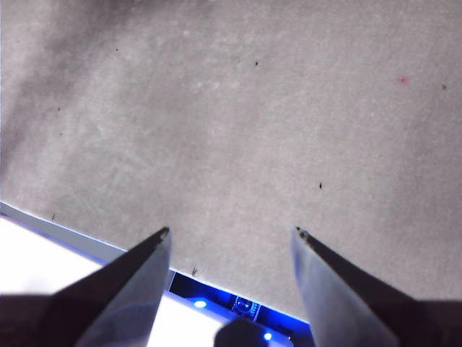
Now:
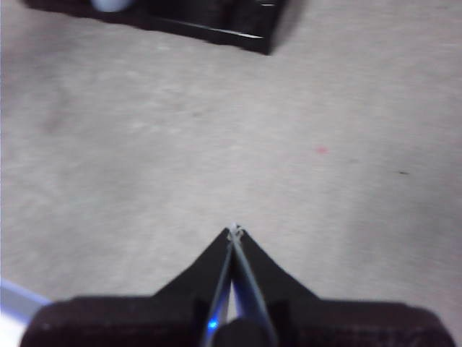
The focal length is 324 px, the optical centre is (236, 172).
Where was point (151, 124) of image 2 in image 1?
[212, 81]
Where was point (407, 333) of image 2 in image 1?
on the gripper
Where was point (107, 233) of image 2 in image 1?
[186, 192]
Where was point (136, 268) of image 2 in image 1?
[216, 222]
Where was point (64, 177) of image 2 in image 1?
[140, 144]
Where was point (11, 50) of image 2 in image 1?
[74, 31]
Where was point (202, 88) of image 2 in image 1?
[259, 34]
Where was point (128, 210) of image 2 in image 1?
[202, 168]
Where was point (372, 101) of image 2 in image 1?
[459, 13]
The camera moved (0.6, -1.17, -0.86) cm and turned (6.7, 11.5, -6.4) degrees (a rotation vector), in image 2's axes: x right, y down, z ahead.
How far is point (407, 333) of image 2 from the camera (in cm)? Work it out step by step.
In image 1: it moves with the camera, so can't triangulate
Estimated depth ≈ 5.4 cm
